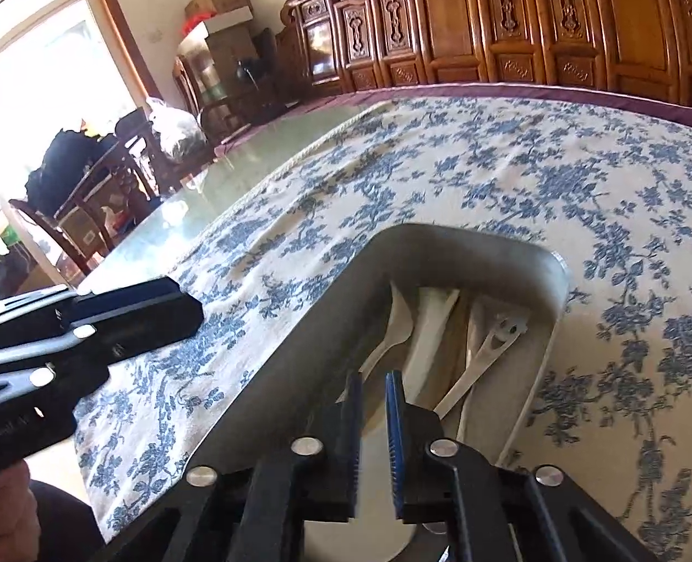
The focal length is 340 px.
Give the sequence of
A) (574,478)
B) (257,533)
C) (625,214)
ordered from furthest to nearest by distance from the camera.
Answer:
(625,214) > (574,478) > (257,533)

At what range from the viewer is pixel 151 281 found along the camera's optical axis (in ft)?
0.467

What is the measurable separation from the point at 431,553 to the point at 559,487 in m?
0.103

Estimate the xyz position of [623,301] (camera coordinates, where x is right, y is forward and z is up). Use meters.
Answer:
(0.182, 0.168, -0.011)

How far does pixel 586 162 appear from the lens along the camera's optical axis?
0.289 meters

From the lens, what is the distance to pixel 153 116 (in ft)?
5.347

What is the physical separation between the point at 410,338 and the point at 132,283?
1.522ft

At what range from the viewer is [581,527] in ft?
0.144

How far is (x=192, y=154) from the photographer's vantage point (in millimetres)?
1614

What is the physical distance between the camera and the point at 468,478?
0.063 meters

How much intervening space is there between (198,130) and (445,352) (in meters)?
1.893

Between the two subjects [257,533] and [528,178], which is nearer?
[257,533]

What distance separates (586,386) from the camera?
5.70 inches

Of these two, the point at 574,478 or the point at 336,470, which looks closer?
the point at 336,470

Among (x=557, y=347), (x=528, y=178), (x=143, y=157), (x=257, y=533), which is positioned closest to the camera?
(x=257, y=533)

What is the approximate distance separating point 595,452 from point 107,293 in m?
0.246

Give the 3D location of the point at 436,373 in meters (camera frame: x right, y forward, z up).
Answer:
(0.052, 0.187, -0.054)

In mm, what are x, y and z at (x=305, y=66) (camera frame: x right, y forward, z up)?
(-240, 1571, 1163)

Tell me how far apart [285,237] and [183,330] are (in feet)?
0.845

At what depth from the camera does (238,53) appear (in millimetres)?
1557

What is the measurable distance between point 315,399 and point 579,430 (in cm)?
15.2

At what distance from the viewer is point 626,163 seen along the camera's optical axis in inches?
10.43

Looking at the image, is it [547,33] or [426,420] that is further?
[547,33]
